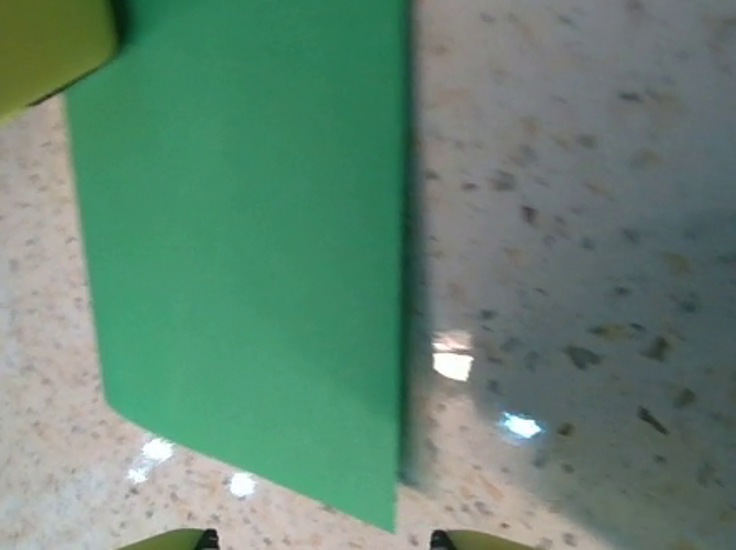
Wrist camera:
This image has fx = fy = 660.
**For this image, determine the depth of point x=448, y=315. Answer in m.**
around 0.10 meters

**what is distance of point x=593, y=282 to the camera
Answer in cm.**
around 9 centimeters

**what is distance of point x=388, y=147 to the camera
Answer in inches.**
around 4 inches

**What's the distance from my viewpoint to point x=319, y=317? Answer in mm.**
around 120 millimeters

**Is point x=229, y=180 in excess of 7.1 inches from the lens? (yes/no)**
no

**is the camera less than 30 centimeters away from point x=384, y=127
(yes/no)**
yes

